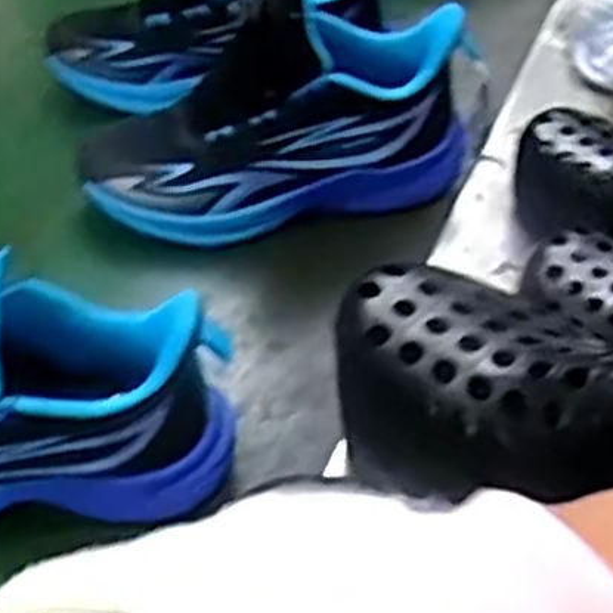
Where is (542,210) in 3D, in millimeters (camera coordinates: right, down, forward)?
(144, -58, 673)

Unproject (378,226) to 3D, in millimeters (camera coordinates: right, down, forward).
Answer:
(48, -53, 733)

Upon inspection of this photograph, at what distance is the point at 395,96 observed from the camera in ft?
2.221

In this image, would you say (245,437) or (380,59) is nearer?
(245,437)

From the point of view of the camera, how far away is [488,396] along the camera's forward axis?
1.368ft

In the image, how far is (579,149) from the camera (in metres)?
0.639

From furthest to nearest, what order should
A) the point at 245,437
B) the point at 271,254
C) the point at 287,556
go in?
the point at 271,254
the point at 245,437
the point at 287,556

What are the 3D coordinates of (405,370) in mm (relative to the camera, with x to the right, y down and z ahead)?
(40, 26, 436)

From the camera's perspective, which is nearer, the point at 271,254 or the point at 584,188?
the point at 584,188

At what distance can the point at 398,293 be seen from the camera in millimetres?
461

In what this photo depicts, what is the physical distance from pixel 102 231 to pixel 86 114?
0.148m

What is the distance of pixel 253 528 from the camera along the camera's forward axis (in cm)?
20.5

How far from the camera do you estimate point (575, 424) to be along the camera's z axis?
15.48 inches

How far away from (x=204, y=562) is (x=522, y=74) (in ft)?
2.342

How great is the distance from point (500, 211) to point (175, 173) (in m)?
0.213

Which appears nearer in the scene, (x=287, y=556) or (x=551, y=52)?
(x=287, y=556)

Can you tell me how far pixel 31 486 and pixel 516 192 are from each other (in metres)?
0.355

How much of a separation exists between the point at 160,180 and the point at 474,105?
0.228m

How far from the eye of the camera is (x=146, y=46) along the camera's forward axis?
2.560 ft

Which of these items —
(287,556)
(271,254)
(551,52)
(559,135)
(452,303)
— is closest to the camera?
(287,556)

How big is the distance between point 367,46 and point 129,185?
17.7cm

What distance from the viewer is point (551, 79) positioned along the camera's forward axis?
0.820 meters

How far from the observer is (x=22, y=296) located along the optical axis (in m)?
0.531
